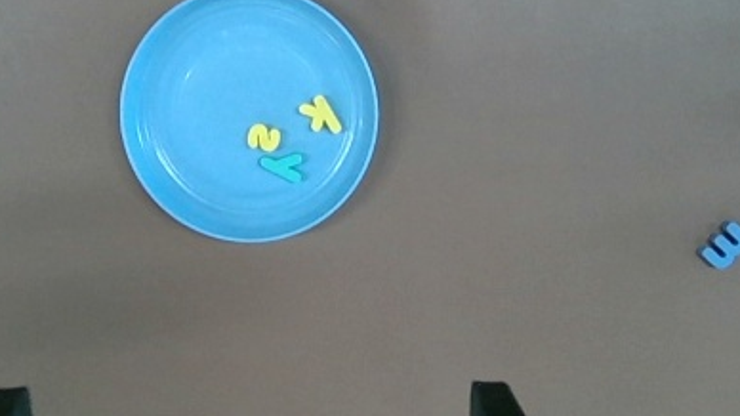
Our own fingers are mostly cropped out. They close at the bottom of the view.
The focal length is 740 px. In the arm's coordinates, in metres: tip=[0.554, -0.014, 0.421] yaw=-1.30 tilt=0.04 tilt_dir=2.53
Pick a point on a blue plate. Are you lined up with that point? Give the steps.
Blue plate: pixel (203, 83)
Where the gripper would land: (307, 136)
Gap right in the picture ≈ -0.080 m
Gap up in the picture ≈ 0.043 m
Picture right, in the arm's axes = (cos(yaw), sin(yaw)) = (cos(-1.30), sin(-1.30)) = (0.267, -0.964)
Picture up, in the arm's axes = (-sin(yaw), cos(yaw)) = (0.964, 0.267)
Move = gap right × picture right + gap up × picture up = -0.080 × (0.267, -0.964) + 0.043 × (0.964, 0.267) = (0.020, 0.089) m
Goal = tip + move = (0.554, -0.014) + (0.020, 0.089) = (0.574, 0.075) m
Distance to move = √(0.020² + 0.089²) = 0.091 m
Lined up (within 0.02 m)? 0.091 ≥ 0.02, so no
